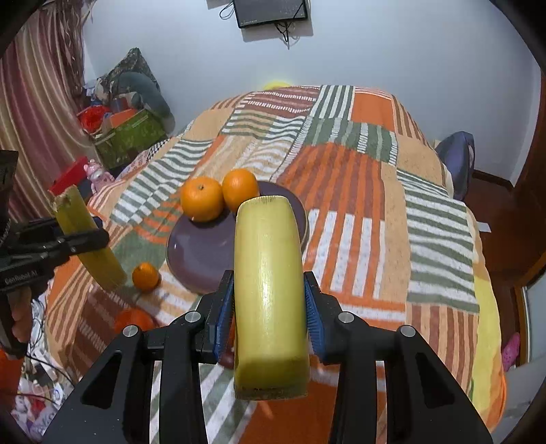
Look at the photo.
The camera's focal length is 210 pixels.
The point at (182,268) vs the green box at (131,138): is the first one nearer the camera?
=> yes
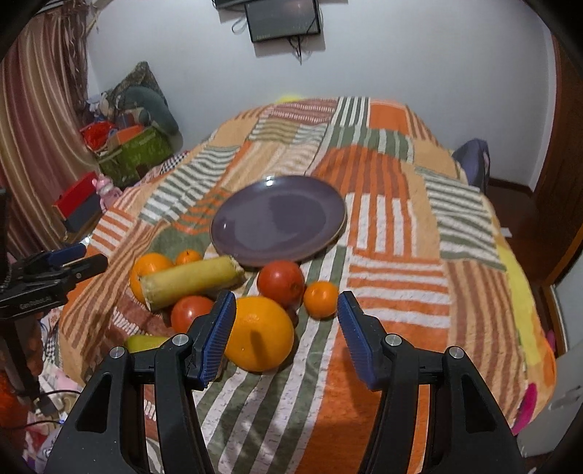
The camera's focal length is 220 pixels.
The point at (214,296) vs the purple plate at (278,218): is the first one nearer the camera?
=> yes
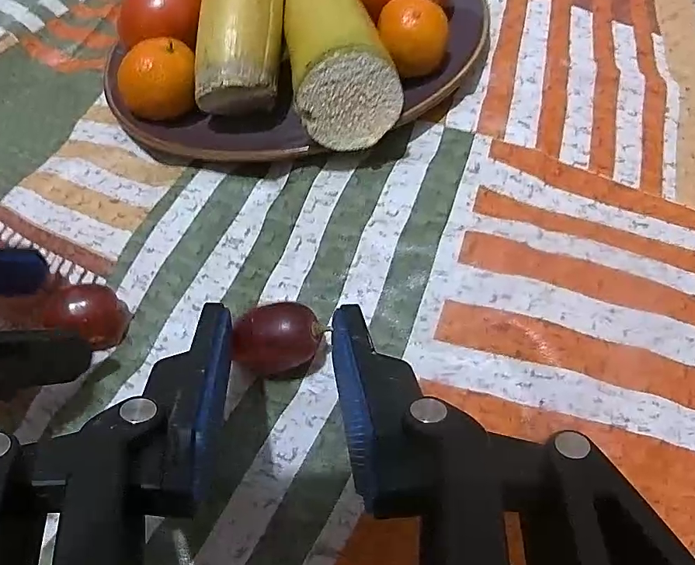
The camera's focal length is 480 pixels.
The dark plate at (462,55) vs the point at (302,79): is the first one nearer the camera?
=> no
